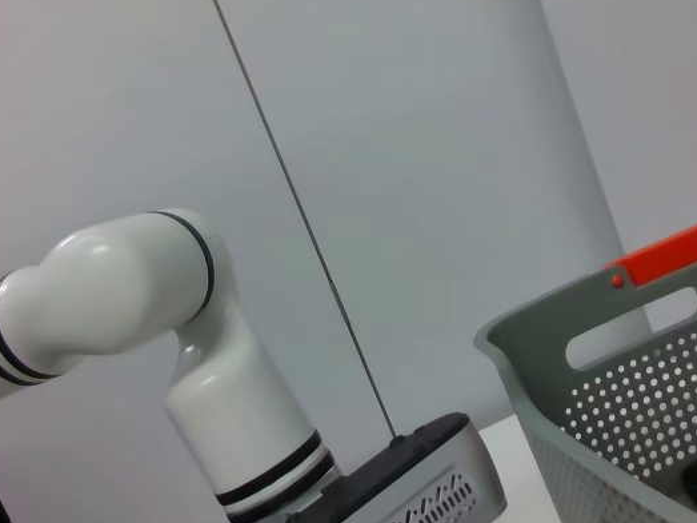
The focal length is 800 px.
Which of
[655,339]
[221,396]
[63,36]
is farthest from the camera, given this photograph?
[63,36]

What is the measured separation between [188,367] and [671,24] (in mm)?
555

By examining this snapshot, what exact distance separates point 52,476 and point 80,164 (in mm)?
320

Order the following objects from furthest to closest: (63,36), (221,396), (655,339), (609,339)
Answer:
(609,339) → (63,36) → (655,339) → (221,396)

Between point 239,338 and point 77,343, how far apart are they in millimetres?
82

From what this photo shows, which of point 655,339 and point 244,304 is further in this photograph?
point 244,304

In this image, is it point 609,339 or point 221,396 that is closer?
point 221,396

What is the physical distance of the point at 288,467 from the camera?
0.405 m

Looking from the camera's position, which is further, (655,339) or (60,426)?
(60,426)

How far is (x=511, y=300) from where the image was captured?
875 millimetres

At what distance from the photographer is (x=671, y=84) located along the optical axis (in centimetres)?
75.3

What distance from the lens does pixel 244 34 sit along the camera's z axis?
0.786 m

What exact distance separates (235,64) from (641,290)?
0.432 metres

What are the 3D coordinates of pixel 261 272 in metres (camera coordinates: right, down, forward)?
(-0.089, 0.012, 0.828)

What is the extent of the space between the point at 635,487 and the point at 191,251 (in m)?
0.239

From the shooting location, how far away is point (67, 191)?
0.785 metres

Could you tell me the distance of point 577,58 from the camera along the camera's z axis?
805 millimetres

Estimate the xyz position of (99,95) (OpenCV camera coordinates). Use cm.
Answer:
(-23.9, -15.9, 77.6)

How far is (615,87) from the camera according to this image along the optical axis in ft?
2.593

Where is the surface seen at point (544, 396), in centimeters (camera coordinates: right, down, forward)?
(14.1, 9.8, 58.6)

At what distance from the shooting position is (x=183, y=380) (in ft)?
1.355

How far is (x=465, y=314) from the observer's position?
870mm

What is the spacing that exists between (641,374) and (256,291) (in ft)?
1.270
